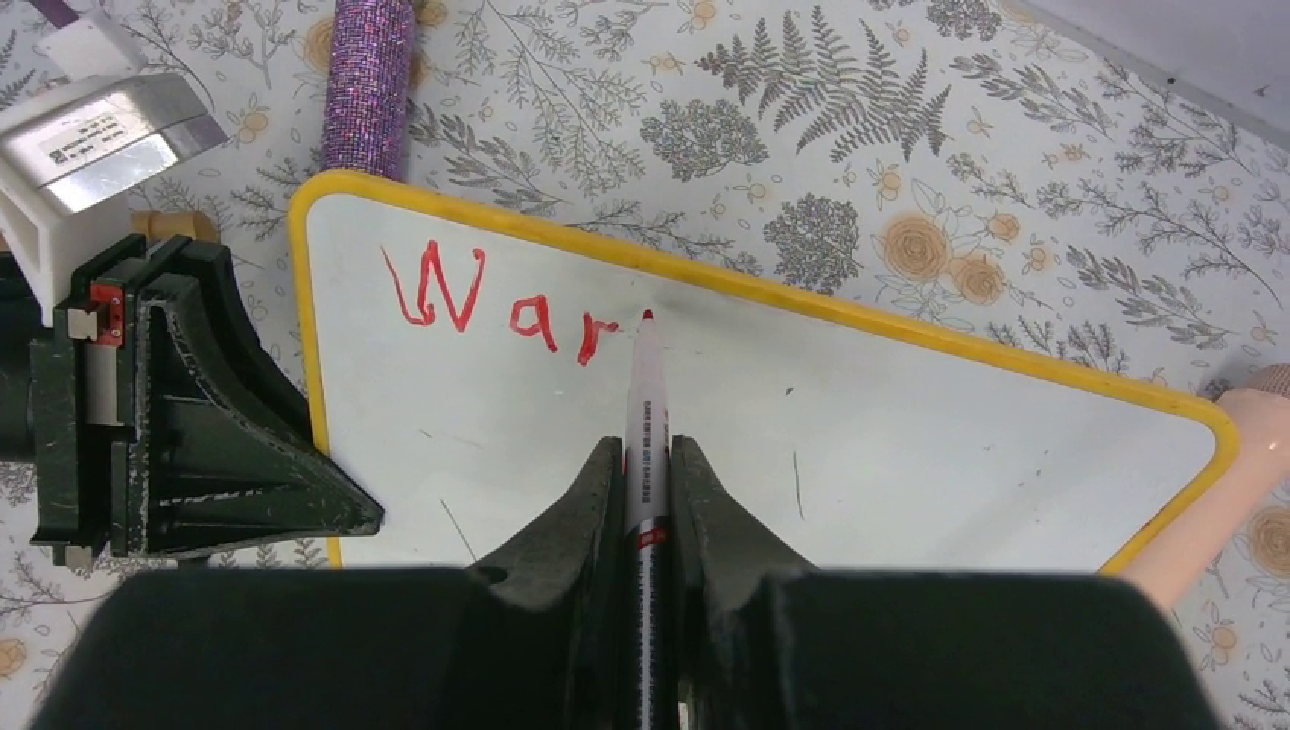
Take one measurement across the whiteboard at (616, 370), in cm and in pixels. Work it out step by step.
Real size ≈ 26.2 cm
Opposite edges: (308, 368), (1106, 375)
Apparent size = sqrt((1106 - 308)^2 + (375 - 368)^2) = 798 px
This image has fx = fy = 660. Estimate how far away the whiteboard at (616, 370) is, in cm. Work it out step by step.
Distance = focal length * real size / apparent size = 660 * 26.2 / 798 = 21.7 cm
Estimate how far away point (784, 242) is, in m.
0.38
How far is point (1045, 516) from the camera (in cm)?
22.5
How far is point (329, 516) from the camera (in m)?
0.26
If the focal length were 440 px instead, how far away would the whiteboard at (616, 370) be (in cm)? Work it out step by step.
Distance = focal length * real size / apparent size = 440 * 26.2 / 798 = 14.4 cm
